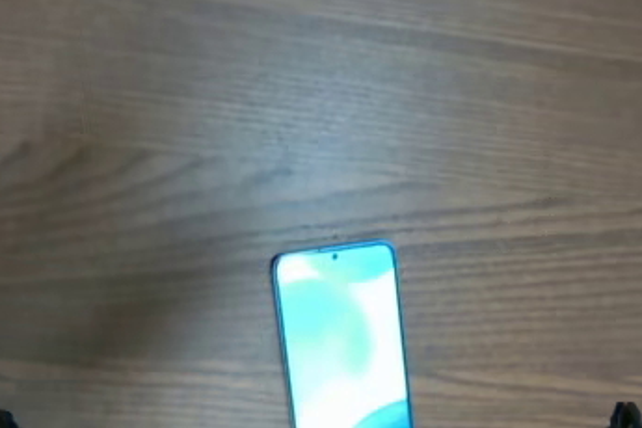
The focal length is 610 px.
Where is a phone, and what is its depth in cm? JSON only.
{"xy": [337, 287], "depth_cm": 36.6}
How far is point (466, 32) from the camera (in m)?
0.379
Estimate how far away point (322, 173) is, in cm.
36.7
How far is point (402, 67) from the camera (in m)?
0.372
